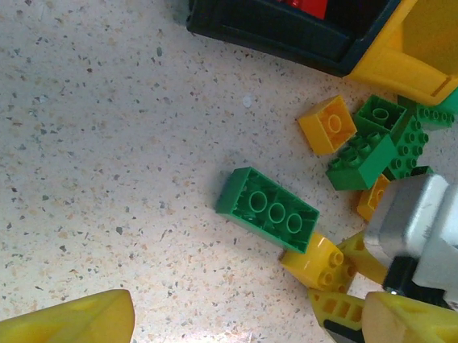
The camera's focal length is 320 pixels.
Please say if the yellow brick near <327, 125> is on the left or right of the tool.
Pretty sure it's right.

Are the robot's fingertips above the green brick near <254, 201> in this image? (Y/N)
N.

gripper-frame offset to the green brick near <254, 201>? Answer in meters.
The gripper should go 0.004 meters to the right, 0.021 meters down and 0.104 meters forward.

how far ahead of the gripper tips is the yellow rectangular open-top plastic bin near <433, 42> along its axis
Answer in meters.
0.247 meters ahead.

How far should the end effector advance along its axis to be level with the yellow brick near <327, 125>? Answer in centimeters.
15.6 centimeters or so.

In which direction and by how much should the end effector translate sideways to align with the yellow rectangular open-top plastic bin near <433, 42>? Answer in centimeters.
My estimate is 16.6 centimeters to the right.

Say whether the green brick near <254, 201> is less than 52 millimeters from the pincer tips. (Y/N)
N

